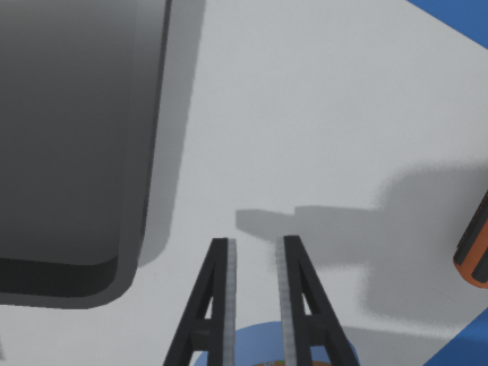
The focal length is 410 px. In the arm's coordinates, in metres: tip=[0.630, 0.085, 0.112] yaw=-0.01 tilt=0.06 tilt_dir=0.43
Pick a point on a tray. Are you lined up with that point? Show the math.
Tray: pixel (32, 133)
Going straight down, the gripper lands at: (252, 214)
Gap right in the picture ≈ -0.051 m
Gap up in the picture ≈ 0.031 m
Picture right, in the arm's axes = (cos(yaw), sin(yaw)) = (cos(-0.01), sin(-0.01)) = (1.000, -0.010)
Picture up, in the arm's axes = (-sin(yaw), cos(yaw)) = (0.010, 1.000)
Move = gap right * picture right + gap up * picture up = -0.051 * (1.000, -0.010) + 0.031 * (0.010, 1.000) = (-0.051, 0.032) m
New position = tip + move = (0.630, 0.085) + (-0.051, 0.032) = (0.579, 0.117) m
Distance to move = sqrt((-0.051)^2 + 0.032^2) = 0.060 m
Lined up (within 0.02 m)? 0.060 >= 0.02, so no
